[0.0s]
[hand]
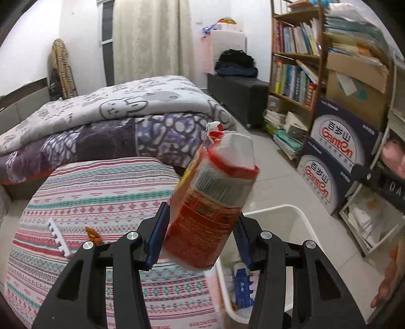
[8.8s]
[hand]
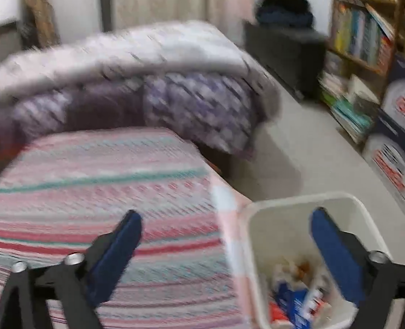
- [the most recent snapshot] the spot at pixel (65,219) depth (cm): 35
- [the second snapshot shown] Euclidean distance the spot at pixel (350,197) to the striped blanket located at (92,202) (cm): 47
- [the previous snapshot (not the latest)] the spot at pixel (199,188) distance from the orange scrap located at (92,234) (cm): 30
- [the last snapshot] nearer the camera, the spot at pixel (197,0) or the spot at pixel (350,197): spot at pixel (350,197)
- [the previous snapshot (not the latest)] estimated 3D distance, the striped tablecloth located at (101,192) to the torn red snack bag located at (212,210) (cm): 38
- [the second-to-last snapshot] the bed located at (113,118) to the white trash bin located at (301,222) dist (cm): 69
